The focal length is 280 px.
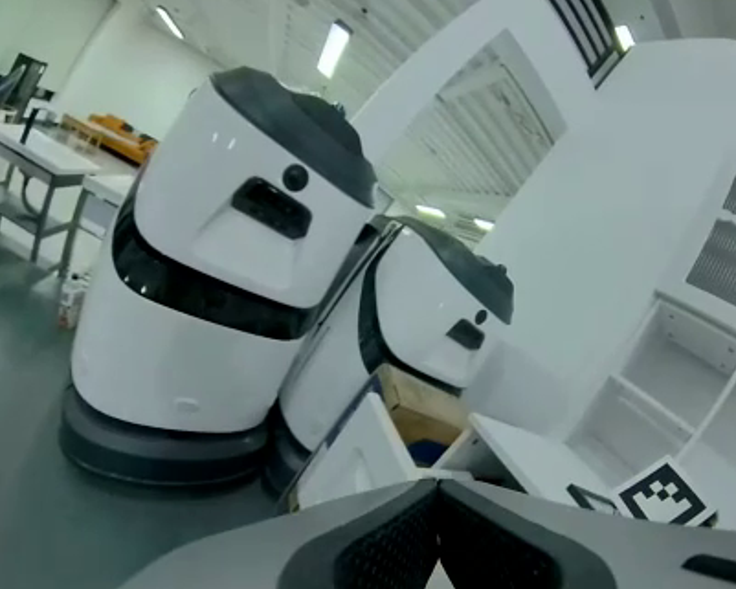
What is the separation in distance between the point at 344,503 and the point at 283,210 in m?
0.564

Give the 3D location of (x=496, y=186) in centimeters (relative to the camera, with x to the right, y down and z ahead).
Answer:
(129.1, -119.0, 268.3)

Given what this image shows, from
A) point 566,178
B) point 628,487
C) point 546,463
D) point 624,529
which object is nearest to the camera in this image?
point 624,529

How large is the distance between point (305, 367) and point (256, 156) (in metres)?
0.635

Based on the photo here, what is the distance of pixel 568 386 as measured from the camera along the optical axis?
720 mm

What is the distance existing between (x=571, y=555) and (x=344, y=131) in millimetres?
656

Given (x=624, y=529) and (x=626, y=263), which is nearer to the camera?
(x=624, y=529)

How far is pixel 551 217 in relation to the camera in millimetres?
1137

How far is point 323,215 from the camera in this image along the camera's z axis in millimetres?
610

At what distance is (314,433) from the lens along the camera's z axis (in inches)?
31.15

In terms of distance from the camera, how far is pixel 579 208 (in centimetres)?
102.0

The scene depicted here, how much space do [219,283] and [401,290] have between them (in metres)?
0.452

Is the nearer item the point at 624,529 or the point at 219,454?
the point at 624,529

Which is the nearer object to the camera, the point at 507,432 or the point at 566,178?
the point at 507,432

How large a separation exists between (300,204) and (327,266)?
168 millimetres

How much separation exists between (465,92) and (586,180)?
1.345 meters

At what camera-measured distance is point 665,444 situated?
37.6 cm

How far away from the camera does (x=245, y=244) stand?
1.831 feet

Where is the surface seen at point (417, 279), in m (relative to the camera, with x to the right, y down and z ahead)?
(0.135, -0.043, 0.768)

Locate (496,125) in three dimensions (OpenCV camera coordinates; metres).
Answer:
(0.944, -1.397, 1.951)

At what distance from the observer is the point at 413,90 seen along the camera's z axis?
118.2 centimetres

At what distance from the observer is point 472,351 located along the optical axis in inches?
32.53

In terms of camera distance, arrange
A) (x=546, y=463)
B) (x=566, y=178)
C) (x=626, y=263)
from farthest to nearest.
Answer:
(x=566, y=178) → (x=626, y=263) → (x=546, y=463)
